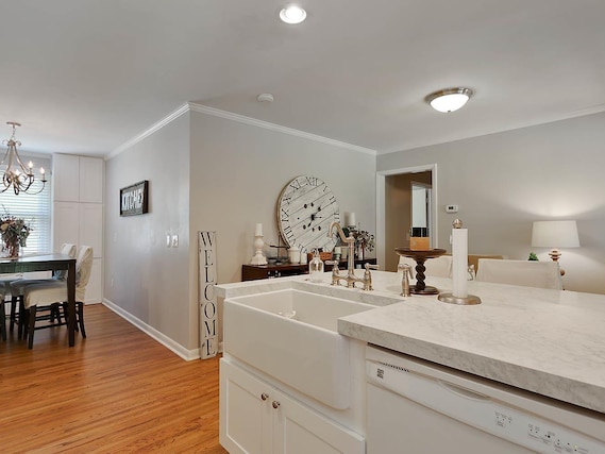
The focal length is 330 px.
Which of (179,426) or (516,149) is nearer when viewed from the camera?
(179,426)

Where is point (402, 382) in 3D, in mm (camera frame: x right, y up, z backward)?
(277, -431, -931)

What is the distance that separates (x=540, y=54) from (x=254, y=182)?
264cm

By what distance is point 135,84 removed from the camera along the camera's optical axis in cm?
272

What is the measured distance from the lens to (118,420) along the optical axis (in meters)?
2.14

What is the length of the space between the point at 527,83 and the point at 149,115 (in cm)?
353

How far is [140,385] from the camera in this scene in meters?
2.63

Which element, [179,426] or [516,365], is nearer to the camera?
[516,365]

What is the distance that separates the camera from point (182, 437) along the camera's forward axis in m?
1.97

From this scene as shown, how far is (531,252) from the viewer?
3.72m

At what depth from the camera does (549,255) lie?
139 inches

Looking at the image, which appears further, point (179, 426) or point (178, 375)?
point (178, 375)

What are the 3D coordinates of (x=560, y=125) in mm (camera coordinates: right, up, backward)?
(2696, 1055, -3521)

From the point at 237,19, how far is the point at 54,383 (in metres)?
3.01

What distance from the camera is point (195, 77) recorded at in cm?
260

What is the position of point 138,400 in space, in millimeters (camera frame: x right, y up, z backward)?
(-1188, -1256, -2397)

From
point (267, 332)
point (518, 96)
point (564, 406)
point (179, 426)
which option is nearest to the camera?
point (564, 406)

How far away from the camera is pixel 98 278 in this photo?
5.39 metres

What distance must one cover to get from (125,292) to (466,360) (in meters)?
4.72

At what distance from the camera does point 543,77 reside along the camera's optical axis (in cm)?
265

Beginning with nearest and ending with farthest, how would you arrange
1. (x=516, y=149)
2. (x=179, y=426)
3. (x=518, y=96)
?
(x=179, y=426) < (x=518, y=96) < (x=516, y=149)

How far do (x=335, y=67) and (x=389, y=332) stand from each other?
2100 mm

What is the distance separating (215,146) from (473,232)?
10.6 feet
